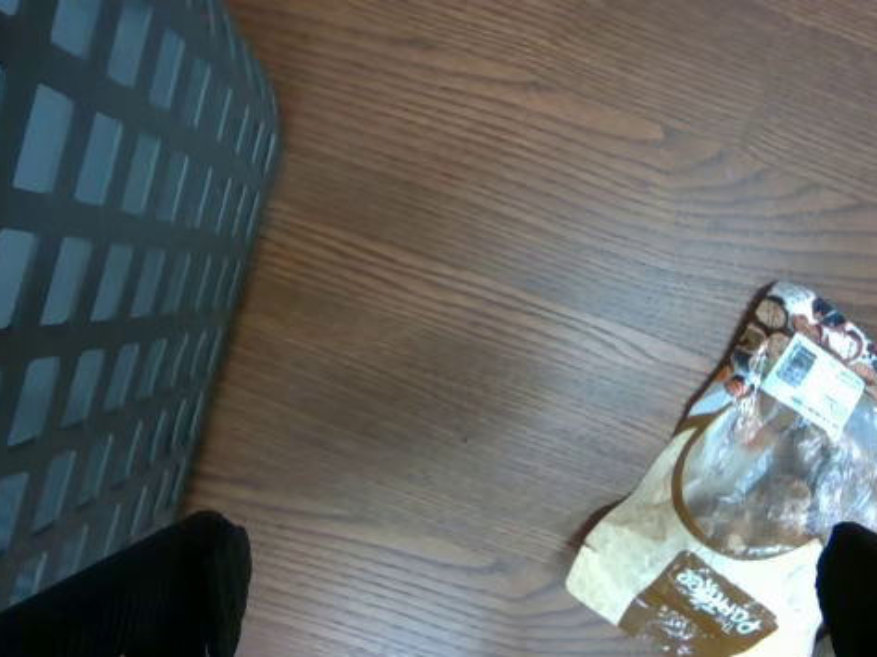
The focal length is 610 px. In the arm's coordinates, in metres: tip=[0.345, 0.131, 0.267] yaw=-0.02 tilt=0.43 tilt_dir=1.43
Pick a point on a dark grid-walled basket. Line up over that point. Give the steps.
Dark grid-walled basket: pixel (108, 127)
Going straight down, the gripper lands at: (501, 377)
Gap right in the picture ≈ -0.121 m
Gap up in the picture ≈ 0.092 m
Picture right, in the arm's axes = (cos(yaw), sin(yaw)) = (cos(-0.02), sin(-0.02)) = (1.000, -0.020)
Picture up, in the arm's axes = (-sin(yaw), cos(yaw)) = (0.020, 1.000)
Move = gap right · picture right + gap up · picture up = -0.121 · (1.000, -0.020) + 0.092 · (0.020, 1.000) = (-0.119, 0.094) m
Target = tip + move = (0.345, 0.131) + (-0.119, 0.094) = (0.226, 0.225) m
Distance to move = √((-0.119)² + 0.094²) = 0.152 m
Lined up already (within 0.02 m)? 0.152 ≥ 0.02, so no
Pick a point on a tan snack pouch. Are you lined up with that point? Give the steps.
Tan snack pouch: pixel (820, 438)
Going straight down, the gripper lands at: (501, 377)
Gap right in the picture ≈ 0.184 m
Gap up in the picture ≈ -0.030 m
Picture right, in the arm's axes = (cos(yaw), sin(yaw)) = (cos(-0.02), sin(-0.02)) = (1.000, -0.020)
Picture up, in the arm's axes = (-sin(yaw), cos(yaw)) = (0.020, 1.000)
Move = gap right · picture right + gap up · picture up = 0.184 · (1.000, -0.020) + (-0.030) · (0.020, 1.000) = (0.183, -0.034) m
Target = tip + move = (0.345, 0.131) + (0.183, -0.034) = (0.528, 0.097) m
Distance to move = √(0.183² + (-0.034)²) = 0.186 m
Lined up (within 0.02 m)? 0.186 ≥ 0.02, so no
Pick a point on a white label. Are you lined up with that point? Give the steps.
White label: pixel (813, 383)
Going straight down, the gripper lands at: (501, 377)
Gap right in the picture ≈ 0.180 m
Gap up in the picture ≈ 0.002 m
Picture right, in the arm's axes = (cos(yaw), sin(yaw)) = (cos(-0.02), sin(-0.02)) = (1.000, -0.020)
Picture up, in the arm's axes = (-sin(yaw), cos(yaw)) = (0.020, 1.000)
Move = gap right · picture right + gap up · picture up = 0.180 · (1.000, -0.020) + 0.002 · (0.020, 1.000) = (0.180, -0.002) m
Target = tip + move = (0.345, 0.131) + (0.180, -0.002) = (0.525, 0.129) m
Distance to move = √(0.180² + (-0.002)²) = 0.180 m
Lined up (within 0.02 m)? 0.180 ≥ 0.02, so no
